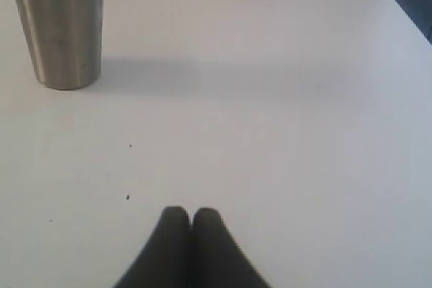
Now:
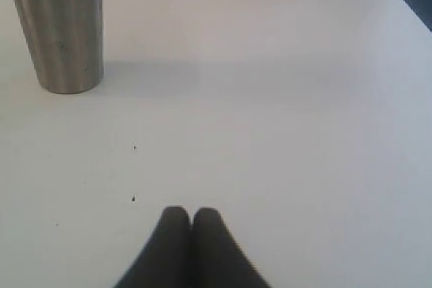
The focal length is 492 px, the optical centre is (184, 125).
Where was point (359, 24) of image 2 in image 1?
[357, 30]
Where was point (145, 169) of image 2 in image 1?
[140, 167]
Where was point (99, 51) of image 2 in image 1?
[98, 48]
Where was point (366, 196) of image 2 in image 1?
[359, 201]
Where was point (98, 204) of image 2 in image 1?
[92, 201]
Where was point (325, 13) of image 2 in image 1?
[323, 18]
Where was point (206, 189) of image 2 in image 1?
[201, 189]
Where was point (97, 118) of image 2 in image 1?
[94, 115]
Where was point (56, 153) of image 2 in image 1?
[52, 148]
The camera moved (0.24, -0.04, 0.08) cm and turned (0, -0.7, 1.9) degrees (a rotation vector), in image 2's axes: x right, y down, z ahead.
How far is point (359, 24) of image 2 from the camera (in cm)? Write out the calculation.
In image 1: (357, 30)
Lens distortion: small
Without the rotation = (357, 30) rotated by (0, 0.7, -1.9) degrees = (361, 24)
Shift in x = 361 − 359 = 2 px, too small to triangulate
Depth by eye ≈ 58.6 cm
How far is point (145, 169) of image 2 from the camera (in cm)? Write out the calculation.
In image 1: (140, 167)
Lens distortion: small
Without the rotation = (140, 167) rotated by (0, 0.7, -1.9) degrees = (147, 168)
Shift in x = 147 − 145 = 2 px, too small to triangulate
Depth by eye ≈ 37.2 cm
